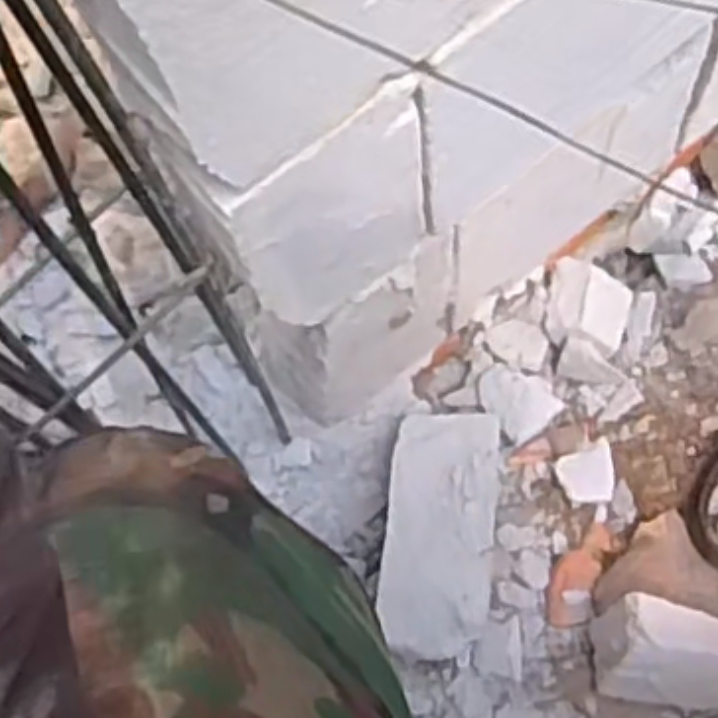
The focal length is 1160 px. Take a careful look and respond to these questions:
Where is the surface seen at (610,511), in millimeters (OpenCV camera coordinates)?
(199, 121, 900)

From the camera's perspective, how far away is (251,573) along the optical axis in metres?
0.470

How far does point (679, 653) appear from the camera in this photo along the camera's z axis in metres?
0.759

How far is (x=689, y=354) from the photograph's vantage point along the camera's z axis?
961 millimetres

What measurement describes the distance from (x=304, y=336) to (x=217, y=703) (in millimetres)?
385

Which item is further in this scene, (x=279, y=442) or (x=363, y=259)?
(x=279, y=442)

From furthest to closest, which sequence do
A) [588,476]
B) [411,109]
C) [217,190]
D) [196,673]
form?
1. [588,476]
2. [411,109]
3. [217,190]
4. [196,673]

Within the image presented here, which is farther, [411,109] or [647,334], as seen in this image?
[647,334]

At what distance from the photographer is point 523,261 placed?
95.3cm

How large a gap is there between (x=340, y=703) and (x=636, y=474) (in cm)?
49.6

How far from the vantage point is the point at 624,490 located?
0.905 meters

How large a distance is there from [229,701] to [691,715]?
1.611 ft

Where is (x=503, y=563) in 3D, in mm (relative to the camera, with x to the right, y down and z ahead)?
(111, 155, 871)

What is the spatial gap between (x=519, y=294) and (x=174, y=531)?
1.927ft

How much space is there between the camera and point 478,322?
3.234ft

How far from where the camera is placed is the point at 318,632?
47.9cm

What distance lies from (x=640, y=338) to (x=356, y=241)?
1.219 feet

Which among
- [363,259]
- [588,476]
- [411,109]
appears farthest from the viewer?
[588,476]

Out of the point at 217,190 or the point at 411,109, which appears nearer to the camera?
the point at 217,190

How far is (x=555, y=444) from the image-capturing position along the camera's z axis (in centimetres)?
95.4

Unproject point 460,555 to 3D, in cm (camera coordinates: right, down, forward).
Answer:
(7.4, 14.2, 83.1)

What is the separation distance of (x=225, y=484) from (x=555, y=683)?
1.456 ft

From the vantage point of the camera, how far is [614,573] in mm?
850
